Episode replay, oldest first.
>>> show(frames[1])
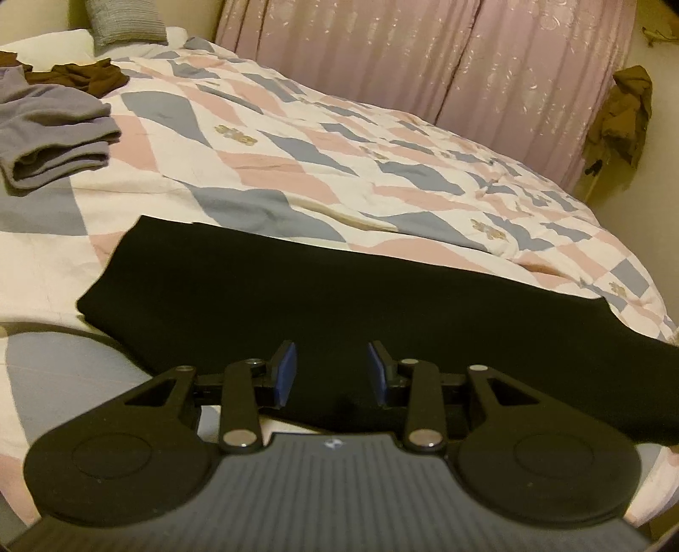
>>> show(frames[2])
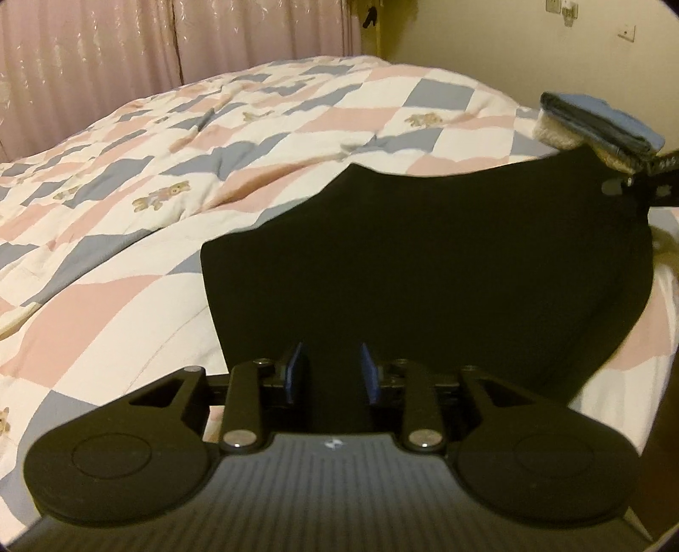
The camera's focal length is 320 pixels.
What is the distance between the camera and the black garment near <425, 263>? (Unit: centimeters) Approximately 20.5cm
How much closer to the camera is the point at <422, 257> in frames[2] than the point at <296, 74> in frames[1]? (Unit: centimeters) 139.3cm
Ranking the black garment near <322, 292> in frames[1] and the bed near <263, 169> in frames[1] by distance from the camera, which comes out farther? The bed
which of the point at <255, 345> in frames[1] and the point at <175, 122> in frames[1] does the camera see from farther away The point at <175, 122> in frames[1]
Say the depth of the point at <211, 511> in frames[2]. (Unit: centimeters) Approximately 3.8cm
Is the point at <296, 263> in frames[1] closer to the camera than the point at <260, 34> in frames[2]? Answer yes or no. Yes
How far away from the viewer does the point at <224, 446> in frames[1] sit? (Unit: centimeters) Approximately 5.7cm
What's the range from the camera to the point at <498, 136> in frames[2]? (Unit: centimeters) Approximately 45.2cm
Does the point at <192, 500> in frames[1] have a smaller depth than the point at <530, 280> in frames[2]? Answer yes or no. Yes
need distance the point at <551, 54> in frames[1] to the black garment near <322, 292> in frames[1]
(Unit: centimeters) Approximately 217.0cm
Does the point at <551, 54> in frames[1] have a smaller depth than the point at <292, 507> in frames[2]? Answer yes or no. No
